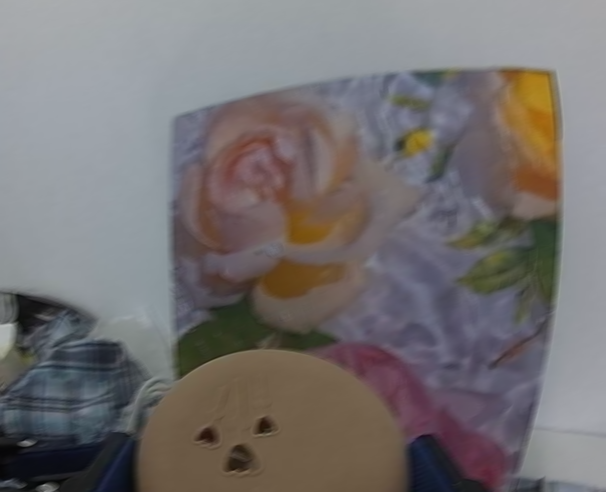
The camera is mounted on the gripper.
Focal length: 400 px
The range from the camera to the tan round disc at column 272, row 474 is 9.1 centimetres.
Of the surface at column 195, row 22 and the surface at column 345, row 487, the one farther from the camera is the surface at column 195, row 22.
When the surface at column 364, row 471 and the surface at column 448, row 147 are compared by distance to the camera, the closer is the surface at column 364, row 471.
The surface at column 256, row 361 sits 12.1 centimetres from the camera.
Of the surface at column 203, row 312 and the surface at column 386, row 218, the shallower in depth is the surface at column 386, row 218.
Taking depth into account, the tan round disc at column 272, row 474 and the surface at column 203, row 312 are 24.2 centimetres apart.
